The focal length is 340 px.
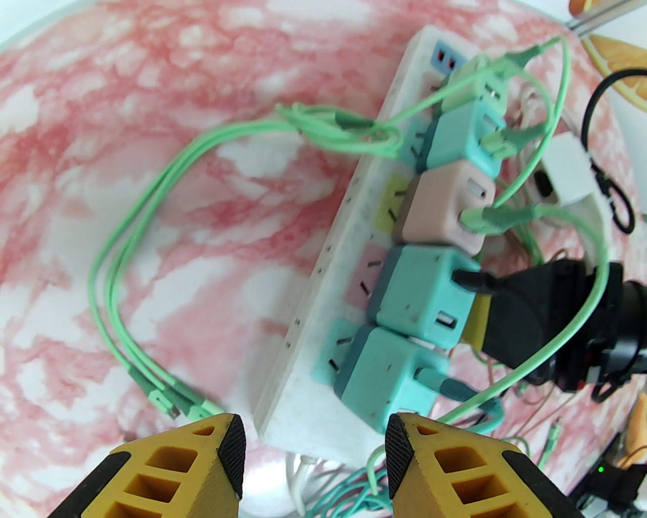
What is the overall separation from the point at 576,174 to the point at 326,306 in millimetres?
163

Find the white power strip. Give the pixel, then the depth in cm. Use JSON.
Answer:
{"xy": [326, 273], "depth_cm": 16.8}

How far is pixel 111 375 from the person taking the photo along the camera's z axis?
0.162 meters

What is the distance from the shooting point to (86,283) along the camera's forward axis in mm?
161

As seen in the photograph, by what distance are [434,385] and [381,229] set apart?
0.280ft

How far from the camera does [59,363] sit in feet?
0.499

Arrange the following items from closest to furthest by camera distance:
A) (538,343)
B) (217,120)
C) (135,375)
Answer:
(538,343)
(135,375)
(217,120)

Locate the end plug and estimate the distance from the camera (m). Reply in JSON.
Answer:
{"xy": [388, 384], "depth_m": 0.130}

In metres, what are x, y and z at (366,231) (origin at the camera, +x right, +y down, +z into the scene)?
(0.027, -0.015, 0.173)

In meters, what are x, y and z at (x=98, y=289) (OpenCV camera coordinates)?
(-0.121, 0.016, 0.163)

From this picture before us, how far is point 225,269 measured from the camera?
0.602ft

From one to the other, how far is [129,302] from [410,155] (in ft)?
0.584

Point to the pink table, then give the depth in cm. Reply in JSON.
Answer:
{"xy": [101, 151], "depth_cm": 16.4}

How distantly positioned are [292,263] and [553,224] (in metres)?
0.242

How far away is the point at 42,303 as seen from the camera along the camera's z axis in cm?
15.1

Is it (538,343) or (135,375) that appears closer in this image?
(538,343)

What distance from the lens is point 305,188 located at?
0.647 ft

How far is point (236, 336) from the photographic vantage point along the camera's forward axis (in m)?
0.184

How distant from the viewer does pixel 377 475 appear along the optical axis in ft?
0.627

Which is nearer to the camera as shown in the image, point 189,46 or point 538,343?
point 538,343
